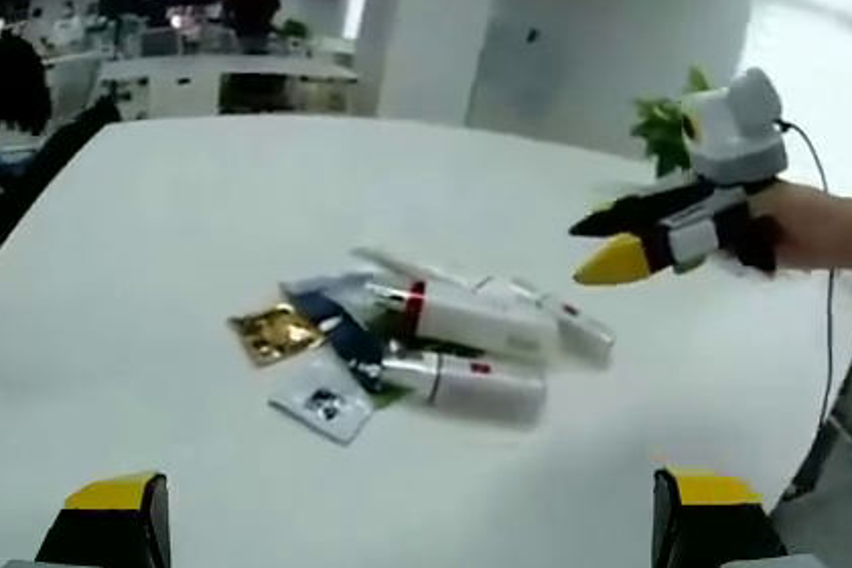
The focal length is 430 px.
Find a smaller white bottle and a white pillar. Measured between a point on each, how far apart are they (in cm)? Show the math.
Smaller white bottle: pixel (441, 311), depth ≈ 34.0 cm
White pillar: pixel (404, 47), depth ≈ 247.0 cm
Gap across the image ≈ 161.9 cm
Depth gap = 247.0 − 34.0 = 213.0 cm
Distance = √(gap across the image² + depth gap²) = √(161.9² + 213.0²) = 267.5 cm
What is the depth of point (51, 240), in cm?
38.3
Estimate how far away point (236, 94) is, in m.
2.88
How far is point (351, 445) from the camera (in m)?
0.26
